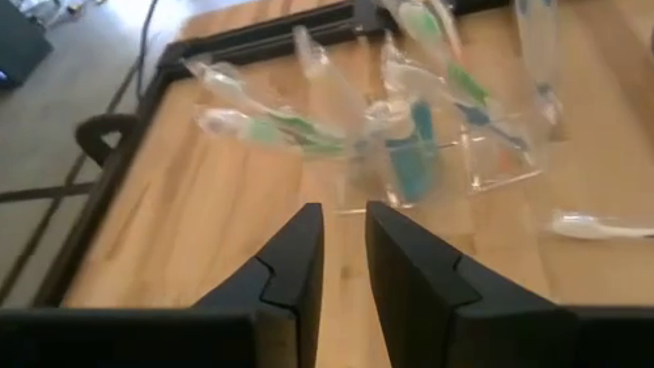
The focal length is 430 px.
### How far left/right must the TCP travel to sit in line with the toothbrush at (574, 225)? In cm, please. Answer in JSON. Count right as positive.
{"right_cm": 18.1}

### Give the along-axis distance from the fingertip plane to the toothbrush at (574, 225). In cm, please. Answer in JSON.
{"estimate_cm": 16.7}

